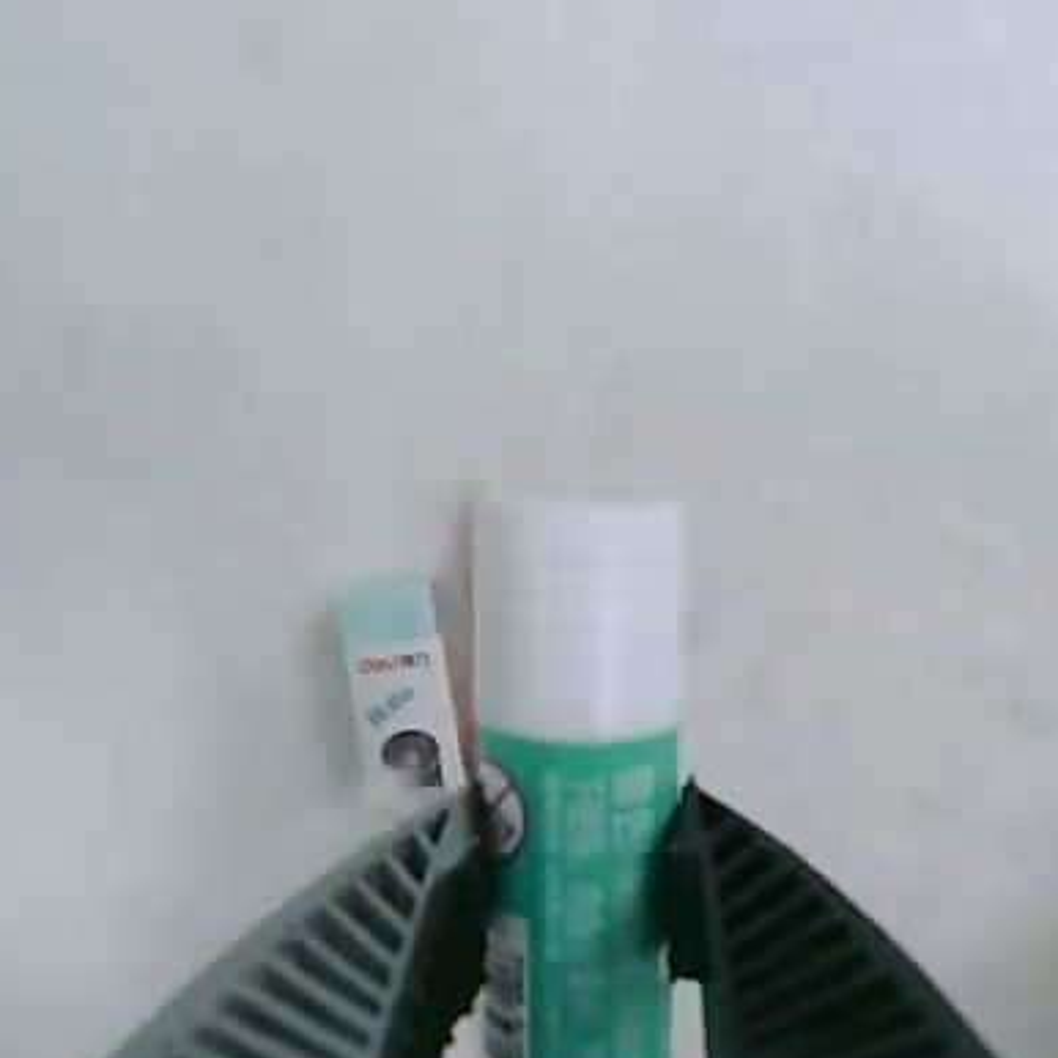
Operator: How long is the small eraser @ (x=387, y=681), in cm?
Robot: 3.7 cm.
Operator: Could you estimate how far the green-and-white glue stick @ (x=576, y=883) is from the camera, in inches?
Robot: 5.0 in.
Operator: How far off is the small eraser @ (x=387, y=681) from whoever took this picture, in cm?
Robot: 21.0 cm.
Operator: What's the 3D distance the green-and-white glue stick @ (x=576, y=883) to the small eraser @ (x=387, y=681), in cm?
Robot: 9.1 cm.
